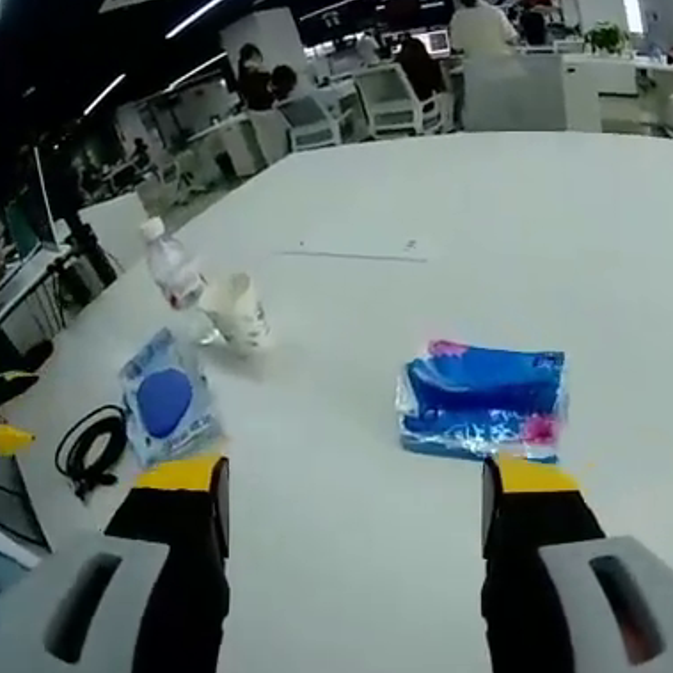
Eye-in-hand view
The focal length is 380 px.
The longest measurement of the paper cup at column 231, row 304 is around 9.0 cm.
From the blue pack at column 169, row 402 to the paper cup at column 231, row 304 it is 13.9 cm.
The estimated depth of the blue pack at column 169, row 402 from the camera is 38.4 cm.
